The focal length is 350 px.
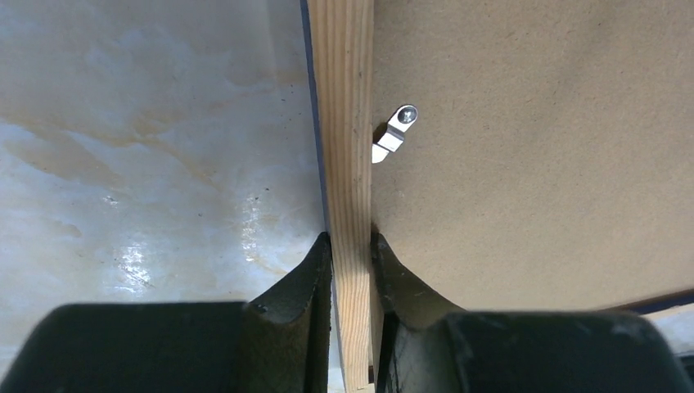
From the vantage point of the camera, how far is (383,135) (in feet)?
0.404

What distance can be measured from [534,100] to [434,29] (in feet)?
0.163

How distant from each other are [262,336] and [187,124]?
8.9 cm

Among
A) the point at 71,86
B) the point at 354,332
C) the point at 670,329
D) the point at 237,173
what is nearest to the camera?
the point at 71,86

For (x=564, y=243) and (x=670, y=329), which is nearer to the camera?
(x=564, y=243)

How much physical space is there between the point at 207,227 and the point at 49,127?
5.7cm

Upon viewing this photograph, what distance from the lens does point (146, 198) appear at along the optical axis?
0.400ft

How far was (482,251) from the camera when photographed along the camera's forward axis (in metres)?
0.182

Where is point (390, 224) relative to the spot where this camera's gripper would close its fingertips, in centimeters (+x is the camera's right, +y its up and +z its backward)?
(1.6, 0.7, -0.5)

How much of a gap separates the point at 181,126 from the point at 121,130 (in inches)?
0.66

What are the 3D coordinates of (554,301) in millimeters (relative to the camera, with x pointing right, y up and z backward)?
(138, -72, -240)

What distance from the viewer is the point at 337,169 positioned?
121 mm

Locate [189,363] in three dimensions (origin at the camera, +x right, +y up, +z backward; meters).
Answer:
(-0.014, -0.015, -0.031)

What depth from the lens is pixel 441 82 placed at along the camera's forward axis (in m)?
0.115

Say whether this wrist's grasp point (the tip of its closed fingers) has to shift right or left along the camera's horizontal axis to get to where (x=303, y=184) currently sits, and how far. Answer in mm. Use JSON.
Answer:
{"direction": "left", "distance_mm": 19}

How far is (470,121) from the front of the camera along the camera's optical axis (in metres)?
0.127

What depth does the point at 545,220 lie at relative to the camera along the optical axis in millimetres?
176

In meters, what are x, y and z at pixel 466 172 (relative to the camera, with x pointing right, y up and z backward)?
(0.046, 0.010, -0.143)

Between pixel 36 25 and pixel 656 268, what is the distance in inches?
13.27

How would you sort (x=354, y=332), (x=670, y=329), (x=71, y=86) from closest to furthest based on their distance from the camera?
(x=71, y=86), (x=354, y=332), (x=670, y=329)

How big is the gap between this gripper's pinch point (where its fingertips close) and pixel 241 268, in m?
0.052

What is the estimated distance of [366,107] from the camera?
110 millimetres

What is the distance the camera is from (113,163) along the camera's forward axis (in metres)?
0.111

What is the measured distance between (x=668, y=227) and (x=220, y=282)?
251mm

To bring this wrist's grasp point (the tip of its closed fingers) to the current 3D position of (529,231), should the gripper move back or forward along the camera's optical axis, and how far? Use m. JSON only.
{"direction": "forward", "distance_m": 0.030}

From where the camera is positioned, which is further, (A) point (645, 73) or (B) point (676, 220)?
(B) point (676, 220)

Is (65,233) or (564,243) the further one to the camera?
(564,243)
